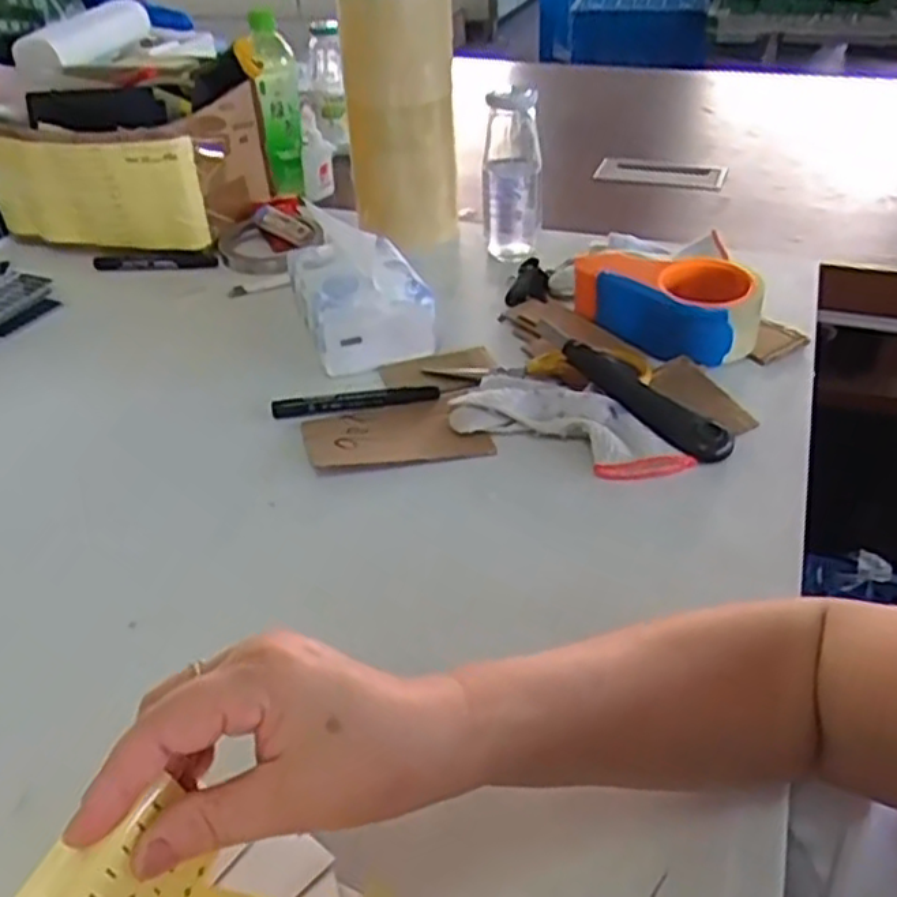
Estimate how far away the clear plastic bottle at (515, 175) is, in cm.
88.9
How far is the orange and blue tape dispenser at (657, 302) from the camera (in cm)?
75.2
